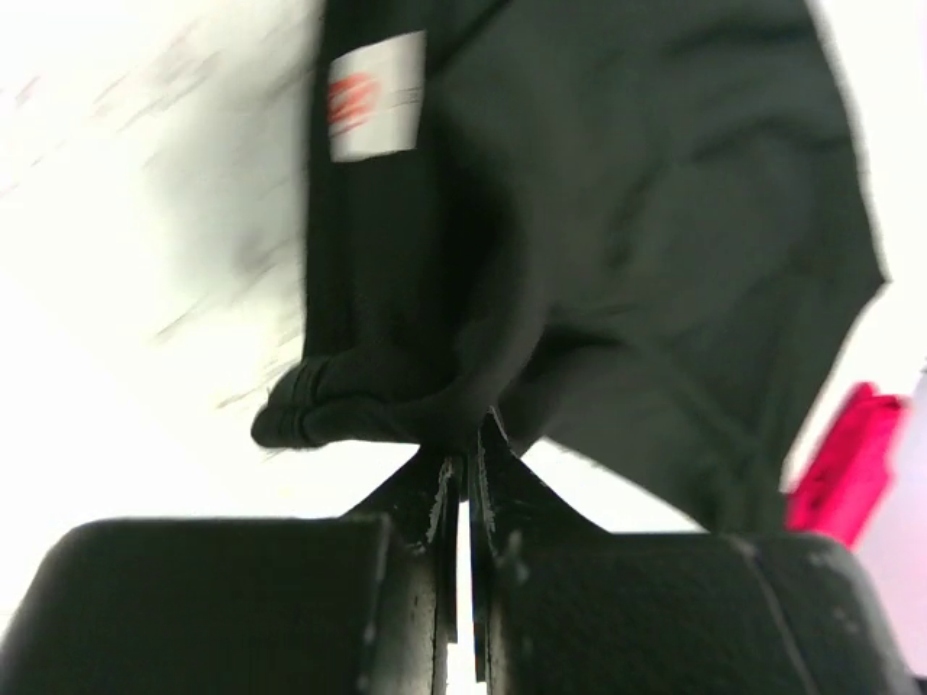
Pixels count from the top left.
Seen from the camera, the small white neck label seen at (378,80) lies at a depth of 16.7 cm.
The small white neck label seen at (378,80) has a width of 2.8 cm.
